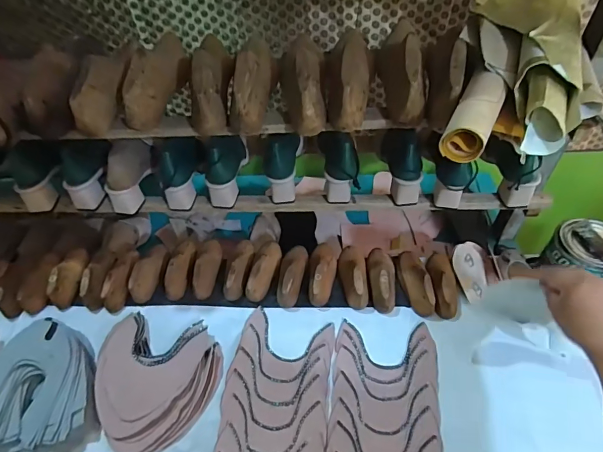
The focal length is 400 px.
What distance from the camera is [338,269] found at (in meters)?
0.79

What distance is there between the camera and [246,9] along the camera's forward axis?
0.82 m

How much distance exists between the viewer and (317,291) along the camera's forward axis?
72.3cm

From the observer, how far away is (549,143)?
19.53 inches

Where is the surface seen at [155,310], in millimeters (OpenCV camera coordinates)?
(-280, 162, 762)

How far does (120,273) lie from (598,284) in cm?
75.8

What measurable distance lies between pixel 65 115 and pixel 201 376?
47.6 cm

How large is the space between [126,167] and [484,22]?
63.9 centimetres

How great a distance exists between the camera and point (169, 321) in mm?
749

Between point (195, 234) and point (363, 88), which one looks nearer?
point (363, 88)

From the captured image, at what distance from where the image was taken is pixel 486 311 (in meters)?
0.70

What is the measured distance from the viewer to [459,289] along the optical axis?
738mm

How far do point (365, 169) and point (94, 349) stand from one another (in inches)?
31.77

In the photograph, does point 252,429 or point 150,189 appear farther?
point 150,189

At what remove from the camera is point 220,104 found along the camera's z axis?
611 mm

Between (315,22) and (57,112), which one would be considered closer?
(57,112)

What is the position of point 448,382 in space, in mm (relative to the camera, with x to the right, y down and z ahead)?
(240, 257, 653)

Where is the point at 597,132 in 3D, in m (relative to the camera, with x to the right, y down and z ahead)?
(0.772, -0.244, 1.042)

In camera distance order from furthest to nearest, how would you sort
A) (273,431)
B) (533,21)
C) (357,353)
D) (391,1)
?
(391,1) > (357,353) > (273,431) > (533,21)

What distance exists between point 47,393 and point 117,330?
0.13 meters

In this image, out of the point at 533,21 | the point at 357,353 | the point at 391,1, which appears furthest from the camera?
the point at 391,1

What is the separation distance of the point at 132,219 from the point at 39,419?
20.02 inches

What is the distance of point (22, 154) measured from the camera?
2.433ft
